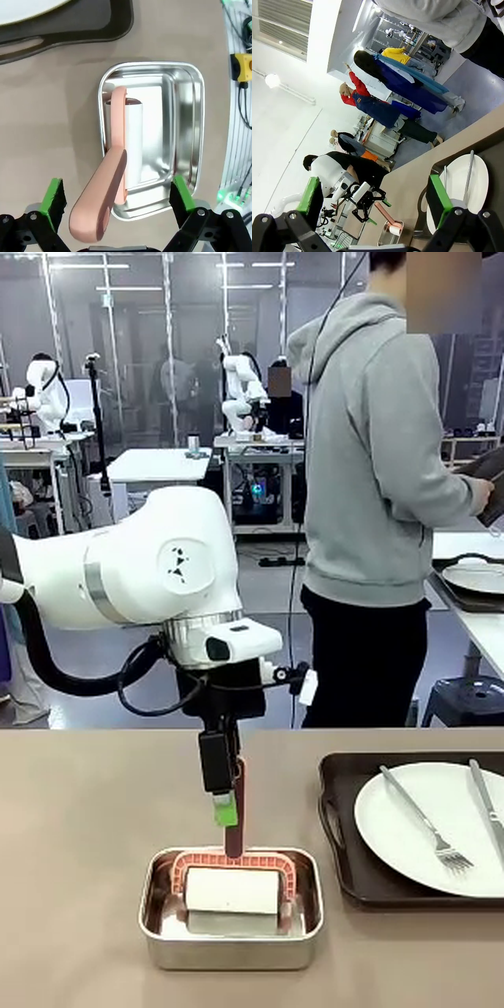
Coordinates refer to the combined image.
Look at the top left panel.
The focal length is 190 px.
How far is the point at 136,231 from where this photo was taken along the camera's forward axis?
0.304 m

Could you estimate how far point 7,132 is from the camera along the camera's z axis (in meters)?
0.200

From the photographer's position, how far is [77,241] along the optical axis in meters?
0.268

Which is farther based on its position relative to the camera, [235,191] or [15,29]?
[235,191]

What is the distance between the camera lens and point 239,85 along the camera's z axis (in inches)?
19.92

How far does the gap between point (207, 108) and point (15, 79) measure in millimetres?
282

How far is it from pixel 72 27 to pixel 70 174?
0.186 m

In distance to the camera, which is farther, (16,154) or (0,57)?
(16,154)

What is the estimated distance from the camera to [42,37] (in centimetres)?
18.6

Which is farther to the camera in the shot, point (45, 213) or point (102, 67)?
point (102, 67)

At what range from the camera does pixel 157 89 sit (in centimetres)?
25.3

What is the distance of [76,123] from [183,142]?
14.7 cm

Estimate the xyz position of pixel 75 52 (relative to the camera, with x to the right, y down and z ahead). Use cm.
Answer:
(-5.9, -8.8, 20.9)

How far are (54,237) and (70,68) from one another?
0.185 metres

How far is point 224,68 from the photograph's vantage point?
0.289m

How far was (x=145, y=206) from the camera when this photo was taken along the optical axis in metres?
0.236

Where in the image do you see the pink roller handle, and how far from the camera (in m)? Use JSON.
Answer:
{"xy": [103, 205], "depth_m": 0.114}

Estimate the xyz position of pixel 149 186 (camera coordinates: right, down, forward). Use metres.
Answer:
(0.036, 0.090, 0.274)

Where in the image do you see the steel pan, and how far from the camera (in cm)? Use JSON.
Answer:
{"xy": [199, 105], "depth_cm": 22.2}
